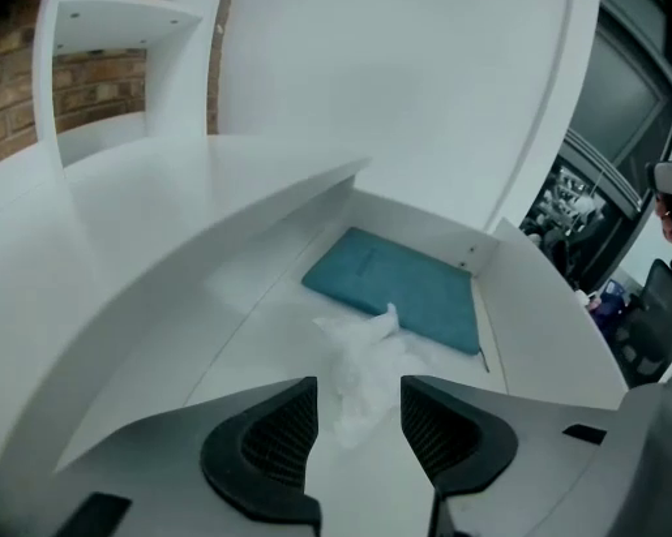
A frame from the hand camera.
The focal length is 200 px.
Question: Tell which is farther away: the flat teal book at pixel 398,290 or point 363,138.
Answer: point 363,138

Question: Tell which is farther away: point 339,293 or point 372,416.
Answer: point 339,293

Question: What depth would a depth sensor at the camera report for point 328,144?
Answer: 22.7 inches

